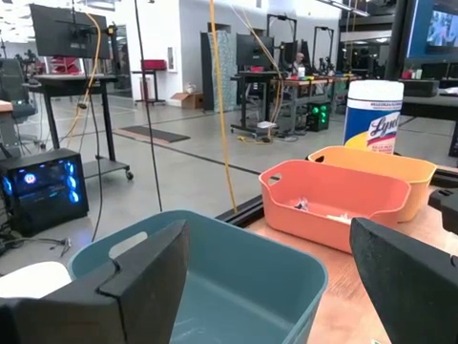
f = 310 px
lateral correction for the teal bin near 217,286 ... left
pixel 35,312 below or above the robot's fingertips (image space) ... below
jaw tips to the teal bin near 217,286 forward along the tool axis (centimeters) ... 18
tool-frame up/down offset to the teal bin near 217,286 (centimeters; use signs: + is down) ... 18
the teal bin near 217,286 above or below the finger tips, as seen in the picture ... below
